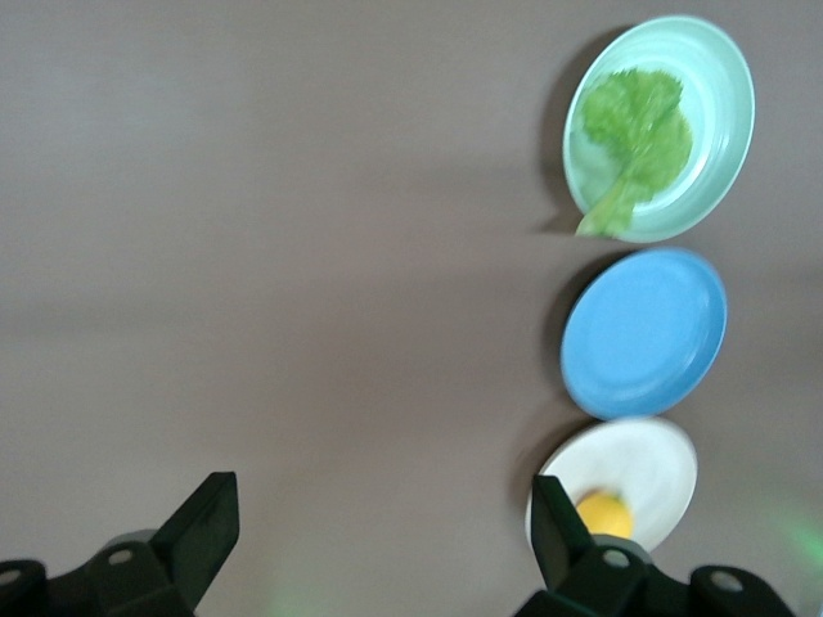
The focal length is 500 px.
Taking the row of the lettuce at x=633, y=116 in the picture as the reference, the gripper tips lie below it.
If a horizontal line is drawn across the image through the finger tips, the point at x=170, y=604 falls below it.
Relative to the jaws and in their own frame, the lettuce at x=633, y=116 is 21.2cm right, 21.9cm up and 31.6cm forward.
